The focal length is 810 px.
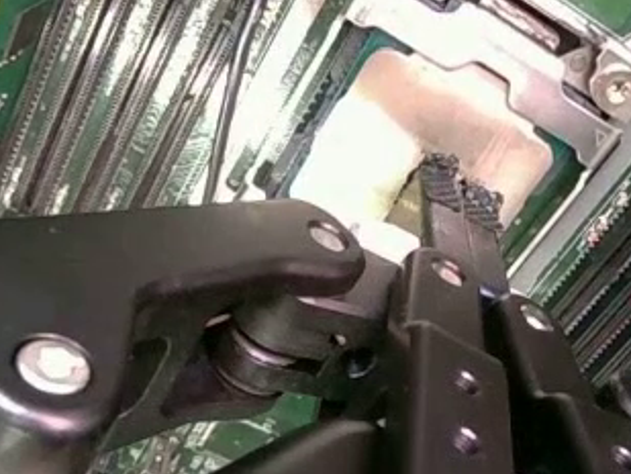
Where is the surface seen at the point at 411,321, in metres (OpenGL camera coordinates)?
(0.012, -0.011, -0.102)

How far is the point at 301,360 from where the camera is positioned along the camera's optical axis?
0.365 feet

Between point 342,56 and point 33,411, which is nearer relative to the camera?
point 33,411

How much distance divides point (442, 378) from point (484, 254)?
0.053m

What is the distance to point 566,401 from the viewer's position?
0.323ft

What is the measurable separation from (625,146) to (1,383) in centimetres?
13.4

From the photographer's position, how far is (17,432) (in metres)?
0.065

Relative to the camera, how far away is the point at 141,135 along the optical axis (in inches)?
6.70

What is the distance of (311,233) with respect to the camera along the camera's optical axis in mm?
112

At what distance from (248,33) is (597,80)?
6.7 cm

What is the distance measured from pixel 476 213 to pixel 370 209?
25 millimetres

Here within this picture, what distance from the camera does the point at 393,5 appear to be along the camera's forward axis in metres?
0.150

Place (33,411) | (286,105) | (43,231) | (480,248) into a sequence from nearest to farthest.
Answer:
(33,411), (43,231), (480,248), (286,105)

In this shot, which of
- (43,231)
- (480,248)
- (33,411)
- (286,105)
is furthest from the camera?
(286,105)

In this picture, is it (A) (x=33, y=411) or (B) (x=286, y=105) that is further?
(B) (x=286, y=105)

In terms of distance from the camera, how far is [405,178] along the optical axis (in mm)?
164

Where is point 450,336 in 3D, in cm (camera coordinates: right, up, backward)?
(1.7, -1.2, -10.0)

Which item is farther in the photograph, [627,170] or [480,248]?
[627,170]

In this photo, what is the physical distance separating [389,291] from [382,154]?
0.049 m

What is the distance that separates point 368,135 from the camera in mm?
160

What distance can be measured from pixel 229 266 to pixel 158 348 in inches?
0.51

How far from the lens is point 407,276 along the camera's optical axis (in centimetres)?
11.6

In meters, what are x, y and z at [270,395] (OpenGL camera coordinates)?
(-0.006, -0.022, -0.111)
